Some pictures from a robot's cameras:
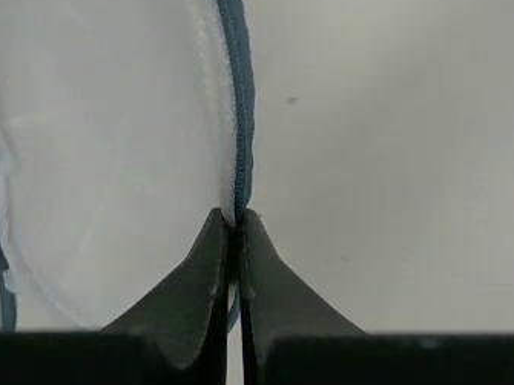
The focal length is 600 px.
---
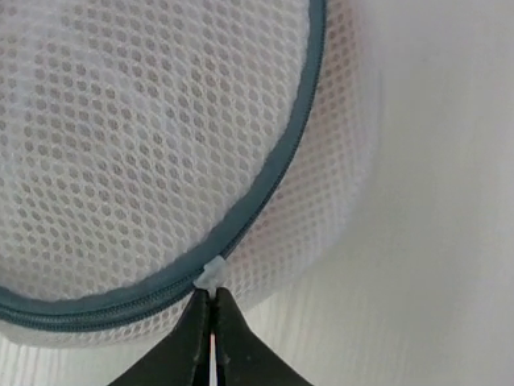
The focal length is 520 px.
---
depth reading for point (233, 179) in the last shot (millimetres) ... 141
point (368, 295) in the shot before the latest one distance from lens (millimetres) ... 315
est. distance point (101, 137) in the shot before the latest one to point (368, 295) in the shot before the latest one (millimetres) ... 190
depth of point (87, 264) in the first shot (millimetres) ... 188
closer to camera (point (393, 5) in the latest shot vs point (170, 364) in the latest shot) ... point (170, 364) in the latest shot
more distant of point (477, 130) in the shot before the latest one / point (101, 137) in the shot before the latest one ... point (477, 130) in the shot before the latest one
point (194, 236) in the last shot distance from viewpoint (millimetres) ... 137
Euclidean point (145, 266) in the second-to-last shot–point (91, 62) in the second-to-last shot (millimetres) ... 60
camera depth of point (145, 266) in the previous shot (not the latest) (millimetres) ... 174
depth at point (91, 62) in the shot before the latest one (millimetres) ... 163
